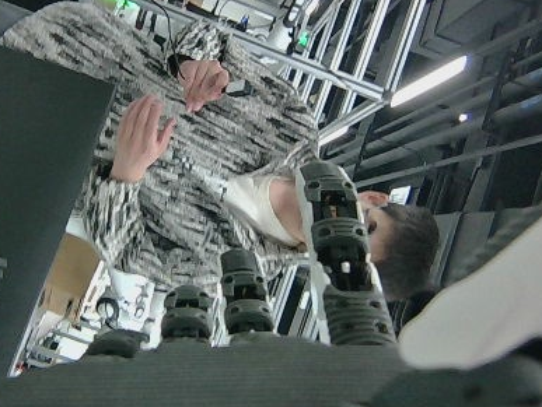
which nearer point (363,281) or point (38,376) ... point (38,376)
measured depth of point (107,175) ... 1251 mm
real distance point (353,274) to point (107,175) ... 1101 mm
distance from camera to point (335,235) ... 218 mm
